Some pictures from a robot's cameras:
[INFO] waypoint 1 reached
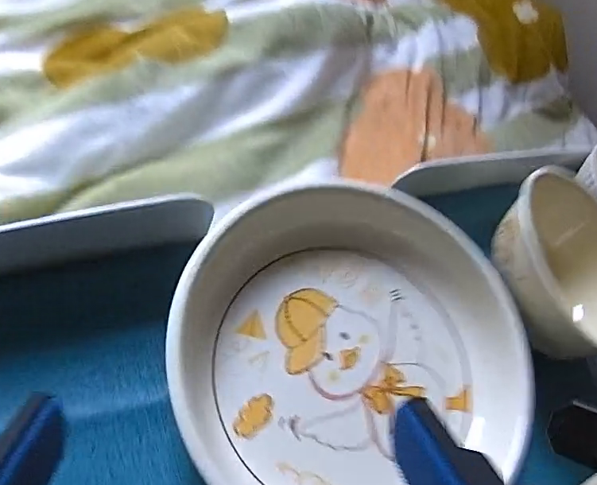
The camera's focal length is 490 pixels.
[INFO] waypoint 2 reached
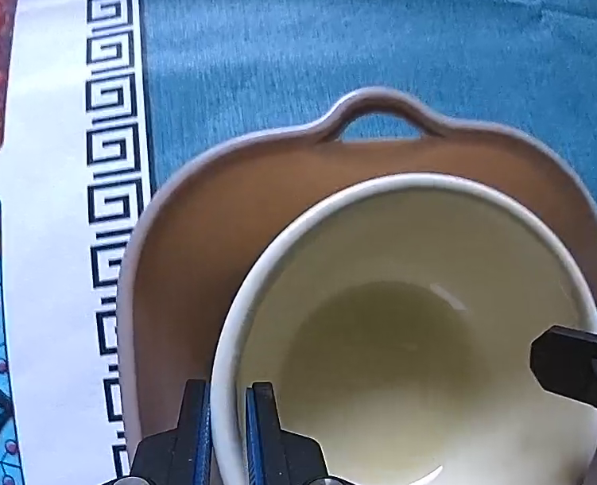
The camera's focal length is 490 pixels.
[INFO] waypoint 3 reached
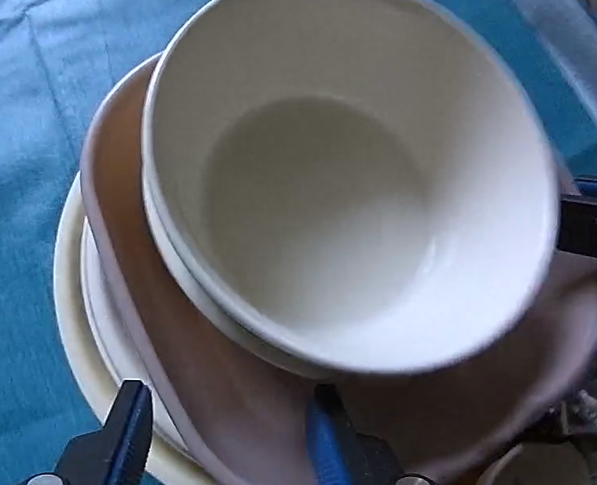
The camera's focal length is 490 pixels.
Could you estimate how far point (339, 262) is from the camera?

14 cm

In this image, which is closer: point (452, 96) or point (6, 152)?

Point (452, 96)

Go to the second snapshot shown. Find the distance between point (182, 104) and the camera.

19 cm

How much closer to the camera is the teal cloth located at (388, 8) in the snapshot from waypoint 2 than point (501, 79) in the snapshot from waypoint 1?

54 cm

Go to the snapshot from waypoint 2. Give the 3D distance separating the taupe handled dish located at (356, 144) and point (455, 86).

11 cm

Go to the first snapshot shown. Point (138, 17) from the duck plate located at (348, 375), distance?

54 cm

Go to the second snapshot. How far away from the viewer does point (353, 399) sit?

15 cm

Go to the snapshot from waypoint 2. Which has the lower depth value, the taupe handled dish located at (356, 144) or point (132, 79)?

The taupe handled dish located at (356, 144)

